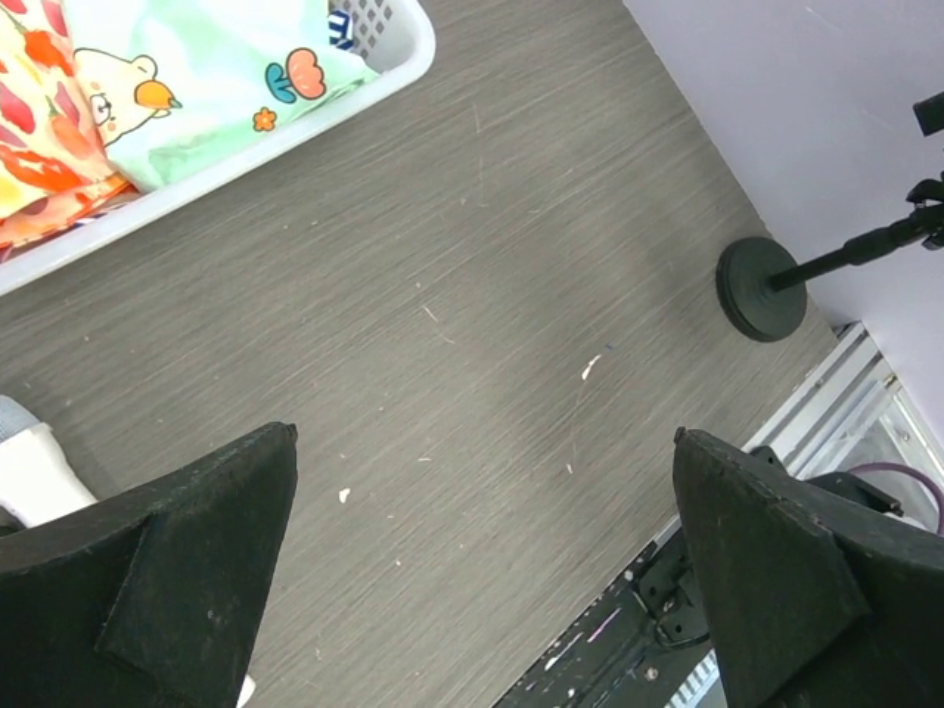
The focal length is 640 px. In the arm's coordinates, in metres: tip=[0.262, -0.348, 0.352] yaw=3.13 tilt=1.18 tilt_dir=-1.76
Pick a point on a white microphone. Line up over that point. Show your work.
White microphone: at (8, 456)
Spot straight below the gripper: (299, 498)
Gap right in the picture ≈ -0.161 m
Gap up in the picture ≈ 0.016 m
Picture right, in the arm's axes = (cos(yaw), sin(yaw)) = (cos(3.13), sin(3.13)) = (-1.000, 0.012)
Picture up, in the arm's axes = (-sin(yaw), cos(yaw)) = (-0.012, -1.000)
Move = gap right × picture right + gap up × picture up = -0.161 × (-1.000, 0.012) + 0.016 × (-0.012, -1.000) = (0.161, -0.018) m
Goal = tip + move = (0.262, -0.348) + (0.161, -0.018) = (0.423, -0.366) m
Distance to move = √(0.161² + (-0.018)²) = 0.162 m
Lined up already (within 0.02 m)? 0.162 ≥ 0.02, so no
